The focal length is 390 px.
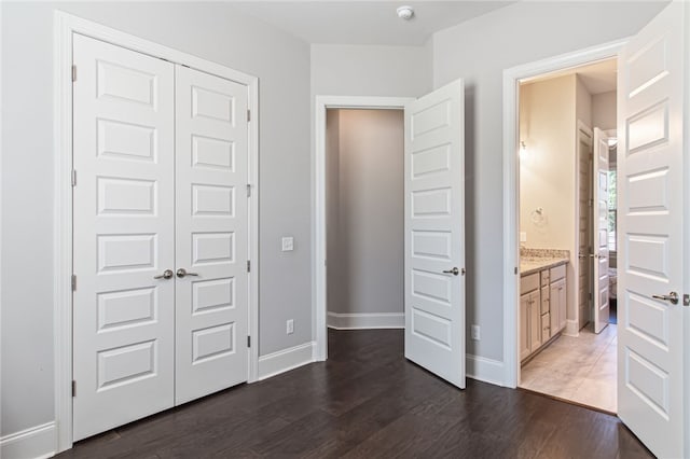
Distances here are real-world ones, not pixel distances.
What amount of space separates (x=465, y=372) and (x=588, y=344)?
1.91 metres

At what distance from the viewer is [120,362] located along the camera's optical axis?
2.41 meters

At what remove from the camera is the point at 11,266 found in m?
2.01

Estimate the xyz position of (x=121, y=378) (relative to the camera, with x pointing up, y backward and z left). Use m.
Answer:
(-0.92, -2.42, 1.38)

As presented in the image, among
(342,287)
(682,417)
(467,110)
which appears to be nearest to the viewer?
(682,417)

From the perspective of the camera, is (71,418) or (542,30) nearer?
(71,418)

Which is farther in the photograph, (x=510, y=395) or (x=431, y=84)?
(x=431, y=84)

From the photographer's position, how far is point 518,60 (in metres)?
2.94

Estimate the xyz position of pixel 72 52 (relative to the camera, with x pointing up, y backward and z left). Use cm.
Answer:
(100, -221, 153)

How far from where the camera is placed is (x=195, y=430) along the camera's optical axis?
239 cm

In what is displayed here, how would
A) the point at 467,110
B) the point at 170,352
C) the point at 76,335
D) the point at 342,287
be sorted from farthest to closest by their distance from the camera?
the point at 342,287 > the point at 467,110 > the point at 170,352 > the point at 76,335

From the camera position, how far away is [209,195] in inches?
112

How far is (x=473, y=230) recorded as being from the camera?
10.5 feet

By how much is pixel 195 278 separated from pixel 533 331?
9.63ft

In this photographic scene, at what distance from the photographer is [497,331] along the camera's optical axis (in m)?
3.06

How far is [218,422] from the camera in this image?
2.48 metres

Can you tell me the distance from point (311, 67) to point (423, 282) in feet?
7.15

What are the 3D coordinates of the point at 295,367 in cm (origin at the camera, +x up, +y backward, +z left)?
(-121, -341, 43)

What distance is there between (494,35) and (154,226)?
288 cm

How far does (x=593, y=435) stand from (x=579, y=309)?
2.58m

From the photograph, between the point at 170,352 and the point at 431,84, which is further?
the point at 431,84

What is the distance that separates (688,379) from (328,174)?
387 cm

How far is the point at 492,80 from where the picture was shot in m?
3.08
